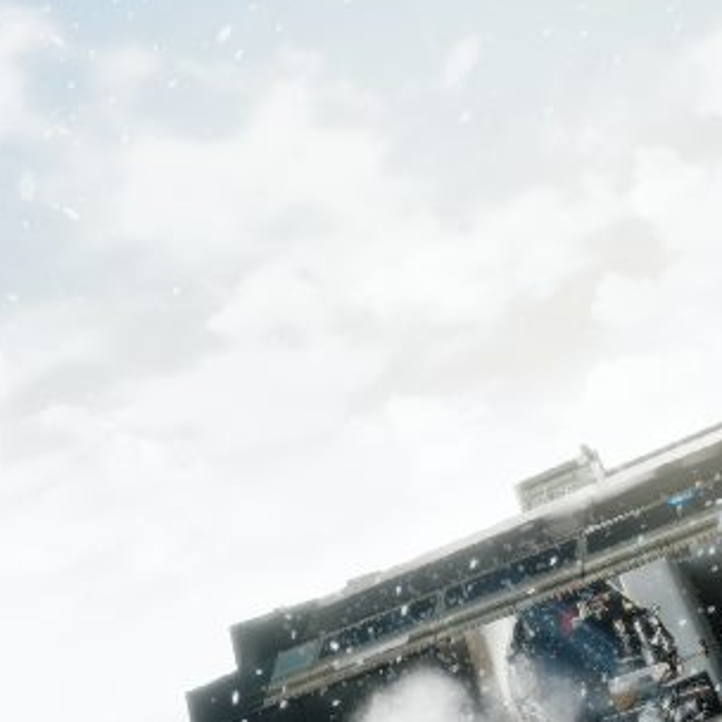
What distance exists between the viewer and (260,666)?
20.8 metres

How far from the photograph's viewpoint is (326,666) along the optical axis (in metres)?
19.0

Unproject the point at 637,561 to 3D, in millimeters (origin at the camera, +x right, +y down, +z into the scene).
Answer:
(5412, 3793, 14711)

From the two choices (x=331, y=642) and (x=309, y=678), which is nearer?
(x=309, y=678)

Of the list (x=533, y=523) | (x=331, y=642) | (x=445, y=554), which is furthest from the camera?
(x=331, y=642)

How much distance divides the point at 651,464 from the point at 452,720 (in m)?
6.77

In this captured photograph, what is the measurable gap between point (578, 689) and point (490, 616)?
7041 millimetres

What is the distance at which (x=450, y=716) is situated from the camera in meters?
16.5

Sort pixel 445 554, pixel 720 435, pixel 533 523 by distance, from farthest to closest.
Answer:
1. pixel 445 554
2. pixel 533 523
3. pixel 720 435

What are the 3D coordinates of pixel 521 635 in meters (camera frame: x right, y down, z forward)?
(3.38, 5.41, 16.03)

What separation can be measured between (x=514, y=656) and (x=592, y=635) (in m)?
8.54

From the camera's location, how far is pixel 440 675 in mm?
16790

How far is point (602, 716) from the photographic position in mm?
19277

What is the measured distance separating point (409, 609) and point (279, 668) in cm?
591

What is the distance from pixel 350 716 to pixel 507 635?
4.53m

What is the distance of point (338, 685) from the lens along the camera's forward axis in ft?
59.5

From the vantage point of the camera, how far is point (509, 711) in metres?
15.4

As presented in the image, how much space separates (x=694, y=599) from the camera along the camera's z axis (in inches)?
543

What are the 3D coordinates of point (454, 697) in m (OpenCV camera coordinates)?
(2.12, 6.74, 16.75)

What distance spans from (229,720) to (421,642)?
17.6 feet

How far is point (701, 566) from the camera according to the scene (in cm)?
1386

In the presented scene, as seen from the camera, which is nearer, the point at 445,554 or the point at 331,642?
the point at 445,554
